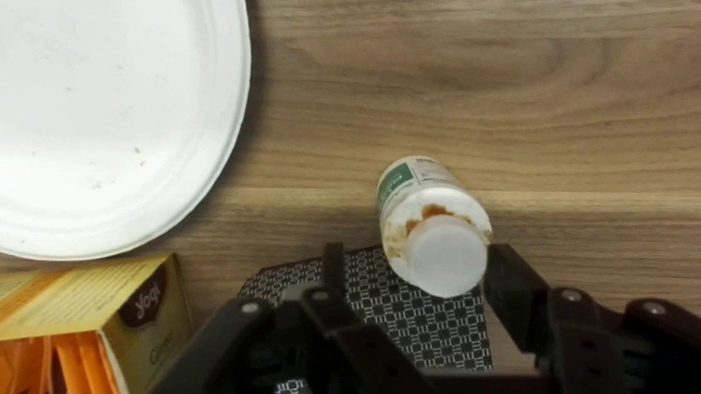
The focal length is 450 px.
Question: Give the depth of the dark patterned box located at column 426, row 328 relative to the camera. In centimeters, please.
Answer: ~20.0 cm

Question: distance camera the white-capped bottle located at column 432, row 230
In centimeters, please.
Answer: ~15.5 cm

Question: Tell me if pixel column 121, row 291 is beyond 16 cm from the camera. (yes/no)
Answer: yes

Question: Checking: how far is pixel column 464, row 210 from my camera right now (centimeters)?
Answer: ~16.9 cm

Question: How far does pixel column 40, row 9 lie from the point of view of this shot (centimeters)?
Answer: ~22.6 cm

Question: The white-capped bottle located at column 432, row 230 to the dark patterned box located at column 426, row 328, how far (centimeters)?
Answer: ~6.5 cm

